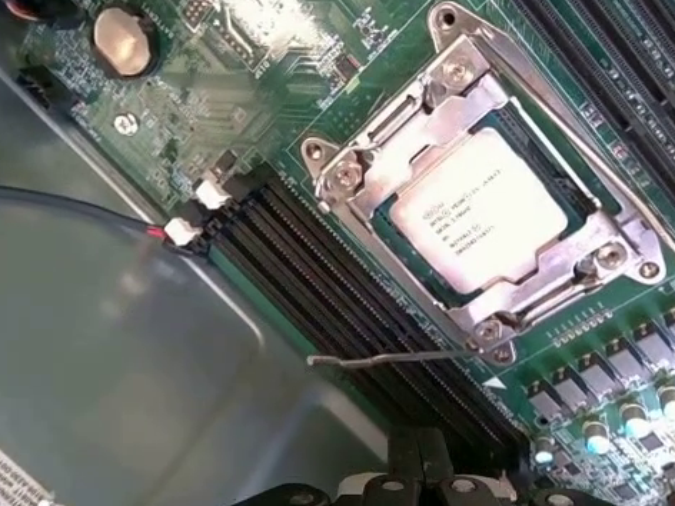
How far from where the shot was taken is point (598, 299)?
0.17 metres

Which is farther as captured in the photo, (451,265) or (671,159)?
(451,265)

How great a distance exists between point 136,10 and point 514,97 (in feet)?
0.39

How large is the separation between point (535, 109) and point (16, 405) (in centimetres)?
15.7

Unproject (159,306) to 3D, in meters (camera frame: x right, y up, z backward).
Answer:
(-0.060, -0.018, -0.193)

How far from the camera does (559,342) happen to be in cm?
18.5

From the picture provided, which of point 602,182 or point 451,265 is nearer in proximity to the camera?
point 602,182

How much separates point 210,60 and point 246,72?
0.49 inches

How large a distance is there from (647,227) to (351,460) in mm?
135

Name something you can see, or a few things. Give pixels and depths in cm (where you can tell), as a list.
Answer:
- green motherboard (273,55): 17.7 cm
- metal-framed socket (345,176): 18.1 cm
- thin wire socket lever (388,359)
- cpu (481,219): 16.8 cm

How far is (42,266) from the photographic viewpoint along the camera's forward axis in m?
0.17

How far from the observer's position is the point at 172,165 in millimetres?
207

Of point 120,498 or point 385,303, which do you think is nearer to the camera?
point 120,498

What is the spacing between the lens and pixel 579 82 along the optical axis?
0.490 ft

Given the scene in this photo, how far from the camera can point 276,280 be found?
0.21 metres

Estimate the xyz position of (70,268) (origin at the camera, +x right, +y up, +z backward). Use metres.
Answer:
(-0.082, -0.005, -0.179)

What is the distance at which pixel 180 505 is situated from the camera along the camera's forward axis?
6.15 inches

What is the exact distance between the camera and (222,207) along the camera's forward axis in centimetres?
18.9
